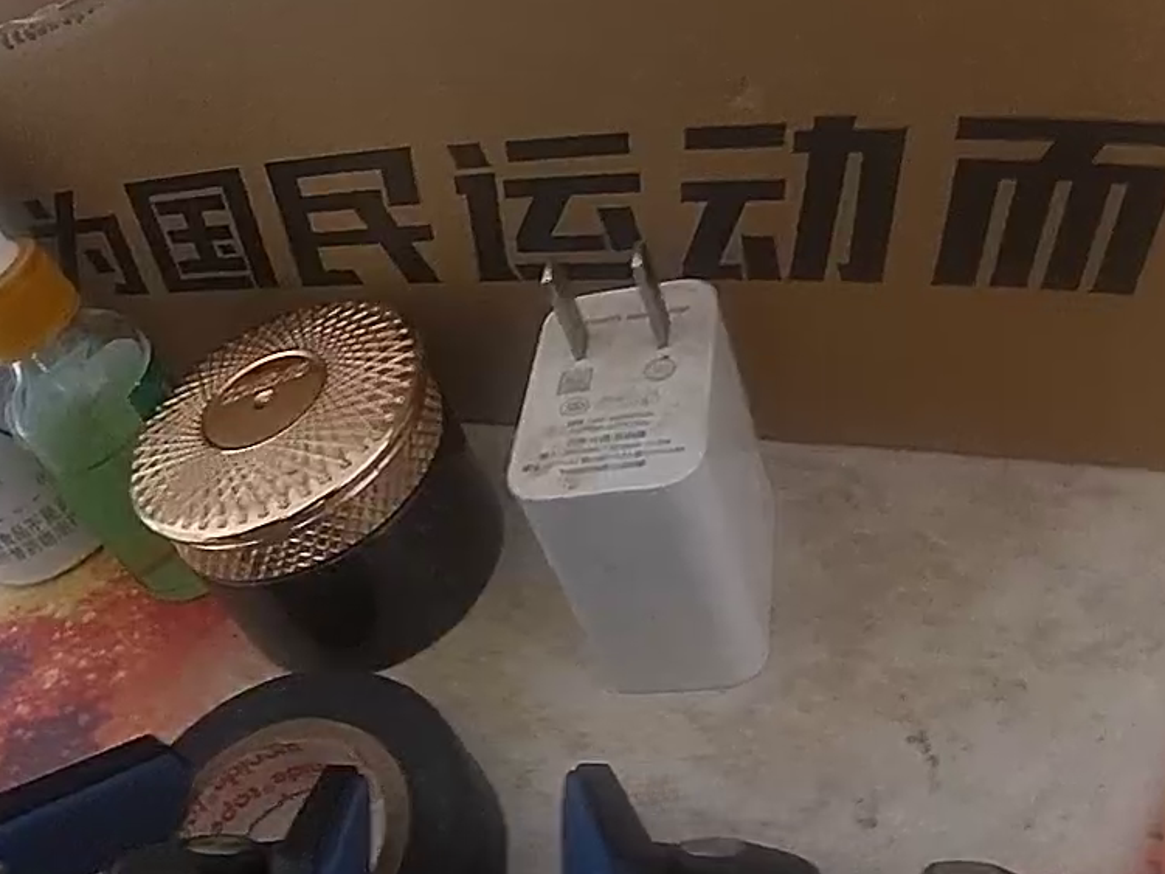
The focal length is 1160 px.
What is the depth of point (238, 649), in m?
0.220
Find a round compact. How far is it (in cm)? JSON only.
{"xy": [309, 474], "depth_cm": 17.7}
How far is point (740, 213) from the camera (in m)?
0.164
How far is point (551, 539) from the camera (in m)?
0.156
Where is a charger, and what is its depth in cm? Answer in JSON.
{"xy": [636, 474], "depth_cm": 14.6}
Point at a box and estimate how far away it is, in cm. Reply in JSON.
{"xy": [1068, 11], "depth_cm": 11.4}
